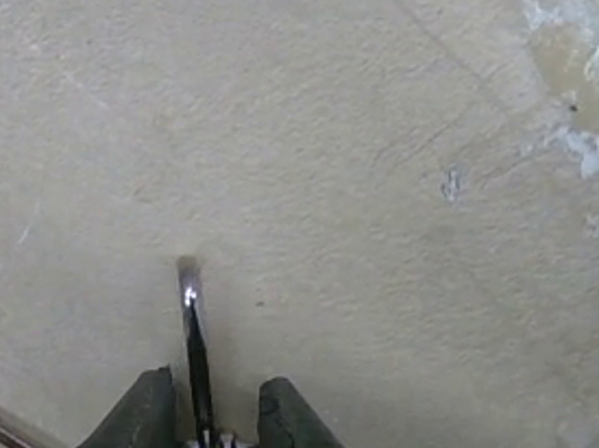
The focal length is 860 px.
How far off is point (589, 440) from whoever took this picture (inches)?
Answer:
I'd estimate 6.0 inches.
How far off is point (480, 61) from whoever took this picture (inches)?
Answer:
I'd estimate 5.8 inches.
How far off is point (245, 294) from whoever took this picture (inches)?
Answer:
I'd estimate 5.9 inches.
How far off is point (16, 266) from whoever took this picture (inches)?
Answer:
I'd estimate 5.8 inches.
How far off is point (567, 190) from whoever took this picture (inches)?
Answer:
I'd estimate 5.9 inches.
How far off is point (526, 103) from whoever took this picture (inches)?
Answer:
I'd estimate 5.8 inches.
